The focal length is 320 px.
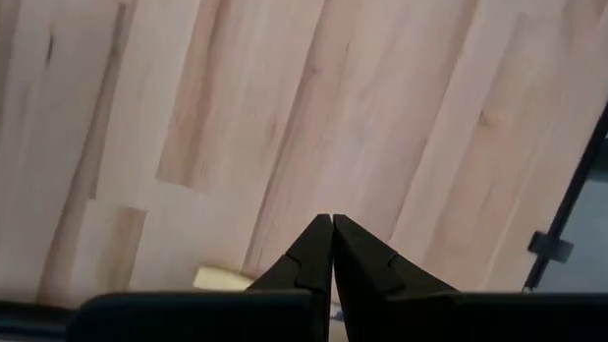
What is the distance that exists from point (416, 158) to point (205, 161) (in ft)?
0.653

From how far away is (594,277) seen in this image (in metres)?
0.403

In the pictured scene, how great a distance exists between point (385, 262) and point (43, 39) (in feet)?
0.938

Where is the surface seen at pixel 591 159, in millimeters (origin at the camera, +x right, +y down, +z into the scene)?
(330, -13, 361)

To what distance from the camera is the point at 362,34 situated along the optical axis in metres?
0.278

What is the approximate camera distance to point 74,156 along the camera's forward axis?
248 mm

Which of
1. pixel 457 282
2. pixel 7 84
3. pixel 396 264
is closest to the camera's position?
pixel 396 264

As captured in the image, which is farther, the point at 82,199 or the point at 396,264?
the point at 82,199

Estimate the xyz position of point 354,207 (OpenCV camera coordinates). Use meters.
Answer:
(0.048, 0.036, 0.308)

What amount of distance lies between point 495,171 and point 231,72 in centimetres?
28.5

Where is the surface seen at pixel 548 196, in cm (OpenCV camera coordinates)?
(27.9, 2.9, 35.8)

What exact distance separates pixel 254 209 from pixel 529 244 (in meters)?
0.322

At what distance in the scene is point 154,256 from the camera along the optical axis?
0.276 m

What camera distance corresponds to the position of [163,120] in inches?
10.12

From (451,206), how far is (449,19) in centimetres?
18.3

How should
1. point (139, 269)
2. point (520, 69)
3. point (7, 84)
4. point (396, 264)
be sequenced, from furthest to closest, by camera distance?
point (520, 69), point (139, 269), point (7, 84), point (396, 264)

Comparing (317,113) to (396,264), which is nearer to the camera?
(396,264)

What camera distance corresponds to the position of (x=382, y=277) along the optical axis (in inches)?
2.49

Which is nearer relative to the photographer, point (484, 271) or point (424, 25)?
point (424, 25)

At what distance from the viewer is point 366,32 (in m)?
0.279

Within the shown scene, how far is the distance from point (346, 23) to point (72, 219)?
0.280 m

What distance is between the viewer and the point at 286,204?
0.293 metres

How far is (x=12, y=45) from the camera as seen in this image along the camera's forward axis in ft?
0.742
